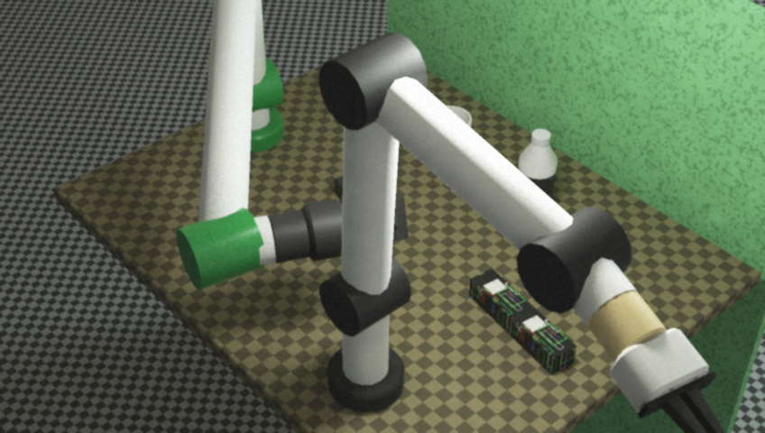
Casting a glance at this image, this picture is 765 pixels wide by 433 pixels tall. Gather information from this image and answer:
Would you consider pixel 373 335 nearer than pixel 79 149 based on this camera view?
Yes

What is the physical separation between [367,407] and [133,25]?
2576 mm

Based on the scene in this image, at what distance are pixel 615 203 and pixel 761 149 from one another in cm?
28.0

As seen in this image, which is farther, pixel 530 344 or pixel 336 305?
pixel 530 344

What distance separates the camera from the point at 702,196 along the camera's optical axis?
189.0 cm

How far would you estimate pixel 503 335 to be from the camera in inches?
67.03

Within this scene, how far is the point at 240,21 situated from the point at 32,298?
4.477ft

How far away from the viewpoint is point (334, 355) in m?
1.621

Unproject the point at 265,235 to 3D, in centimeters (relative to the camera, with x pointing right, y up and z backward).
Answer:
(-16.1, -2.7, -155.0)

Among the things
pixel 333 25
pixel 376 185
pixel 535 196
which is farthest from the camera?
pixel 333 25

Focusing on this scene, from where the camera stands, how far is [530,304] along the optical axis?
1.699 meters

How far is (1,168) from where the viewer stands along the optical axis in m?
3.231

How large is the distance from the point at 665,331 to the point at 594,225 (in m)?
0.133

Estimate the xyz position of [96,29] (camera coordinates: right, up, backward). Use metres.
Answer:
(-0.972, 0.635, -3.816)

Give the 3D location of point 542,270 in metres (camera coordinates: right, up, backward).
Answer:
(0.170, -0.057, -1.191)

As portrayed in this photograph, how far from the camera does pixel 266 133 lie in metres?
2.034

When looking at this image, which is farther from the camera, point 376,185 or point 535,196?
point 376,185

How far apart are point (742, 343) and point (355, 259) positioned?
87.4cm

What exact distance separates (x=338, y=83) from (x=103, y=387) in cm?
158.3

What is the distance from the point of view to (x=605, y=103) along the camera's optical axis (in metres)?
1.969

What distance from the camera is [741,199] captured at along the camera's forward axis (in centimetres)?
182.8

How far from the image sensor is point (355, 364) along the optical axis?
61.31 inches

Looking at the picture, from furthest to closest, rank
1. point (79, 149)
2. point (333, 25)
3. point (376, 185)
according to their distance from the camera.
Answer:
point (333, 25)
point (79, 149)
point (376, 185)
